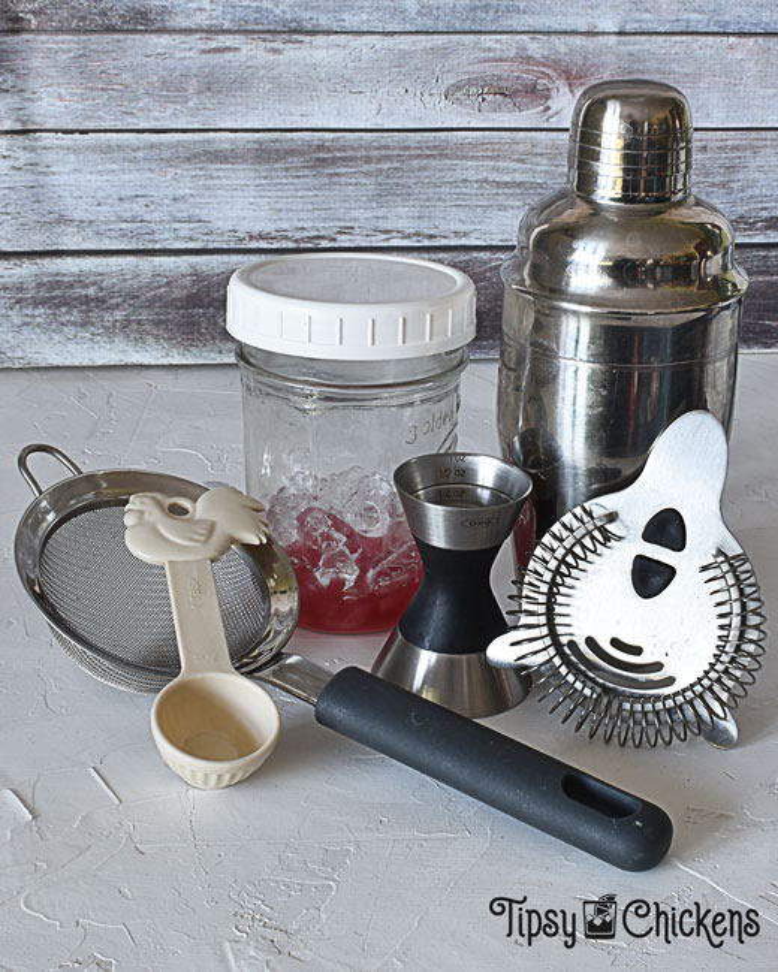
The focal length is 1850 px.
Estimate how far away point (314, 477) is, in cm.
69.8
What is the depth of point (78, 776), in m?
0.614
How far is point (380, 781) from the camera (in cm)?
61.2
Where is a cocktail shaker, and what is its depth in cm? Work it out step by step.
Location: (615, 301)
Opposite edges: (539, 534), (656, 85)
Apparent size = √((656 - 539)² + (534 - 85)²) = 464 px
True size ≈ 16.1 cm
Distance from the camera = focal length × true size / apparent size = 1850 × 16.1 / 464 = 64.2 cm
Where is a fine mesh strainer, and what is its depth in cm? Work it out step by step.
Location: (258, 628)
Opposite edges: (20, 525), (662, 853)
Apparent size = √((662 - 20)² + (853 - 525)²) = 721 px
True size ≈ 25.3 cm
Distance from the camera = focal length × true size / apparent size = 1850 × 25.3 / 721 = 64.9 cm
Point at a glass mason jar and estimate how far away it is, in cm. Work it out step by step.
Location: (347, 419)
Opposite edges: (338, 628), (356, 254)
Apparent size = √((356 - 338)² + (628 - 254)²) = 374 px
True size ≈ 13.9 cm
Distance from the camera = focal length × true size / apparent size = 1850 × 13.9 / 374 = 68.8 cm
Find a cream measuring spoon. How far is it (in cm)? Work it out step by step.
Location: (208, 684)
Opposite edges: (187, 498), (220, 785)
Apparent size = √((220 - 187)² + (785 - 498)²) = 289 px
True size ≈ 9.8 cm
Distance from the camera = focal length × true size / apparent size = 1850 × 9.8 / 289 = 62.7 cm
